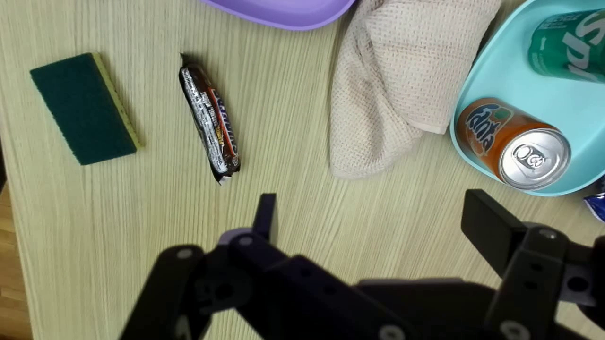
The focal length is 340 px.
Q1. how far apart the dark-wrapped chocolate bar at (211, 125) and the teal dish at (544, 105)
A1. 348 millimetres.

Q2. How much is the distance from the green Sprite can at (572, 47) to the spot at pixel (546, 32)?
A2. 42 millimetres.

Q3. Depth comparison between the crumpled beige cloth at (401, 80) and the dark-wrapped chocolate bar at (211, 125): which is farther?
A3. The dark-wrapped chocolate bar.

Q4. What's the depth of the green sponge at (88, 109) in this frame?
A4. 362 millimetres.

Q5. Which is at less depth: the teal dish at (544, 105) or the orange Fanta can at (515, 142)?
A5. The orange Fanta can.

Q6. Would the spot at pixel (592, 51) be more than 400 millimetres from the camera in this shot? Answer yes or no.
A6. No.

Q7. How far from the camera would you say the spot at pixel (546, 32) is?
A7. 307 millimetres.

